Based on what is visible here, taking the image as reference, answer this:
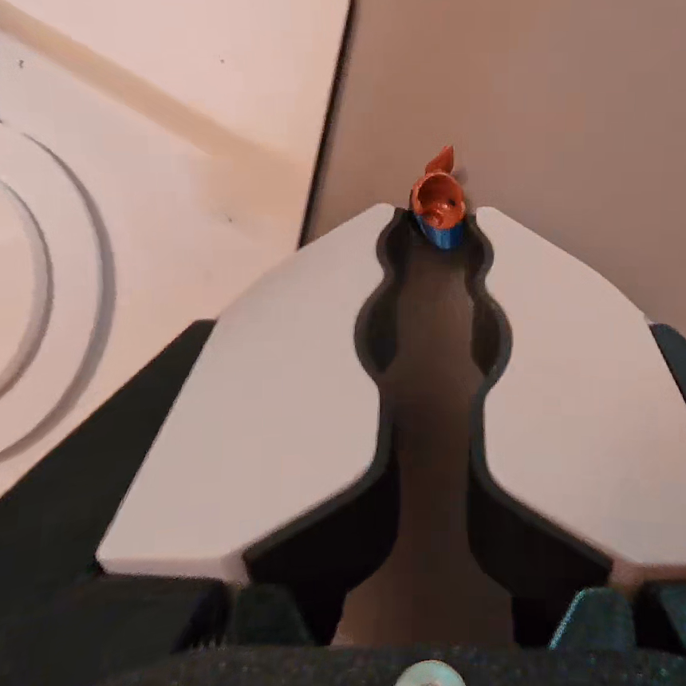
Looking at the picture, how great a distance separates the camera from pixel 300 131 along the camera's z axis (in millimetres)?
149

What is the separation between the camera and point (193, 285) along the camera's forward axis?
0.158 m

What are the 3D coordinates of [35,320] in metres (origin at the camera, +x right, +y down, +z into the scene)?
(-0.068, -0.007, 0.160)

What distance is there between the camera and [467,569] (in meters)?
0.151

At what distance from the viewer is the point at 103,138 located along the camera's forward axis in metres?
0.161

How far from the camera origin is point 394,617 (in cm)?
15.6

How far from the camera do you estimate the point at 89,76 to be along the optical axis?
0.528ft

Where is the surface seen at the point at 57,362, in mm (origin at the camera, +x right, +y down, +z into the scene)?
(-63, 3, 162)

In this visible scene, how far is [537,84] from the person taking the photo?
5.45 inches

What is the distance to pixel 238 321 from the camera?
0.320 ft

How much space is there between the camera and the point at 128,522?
0.073 m
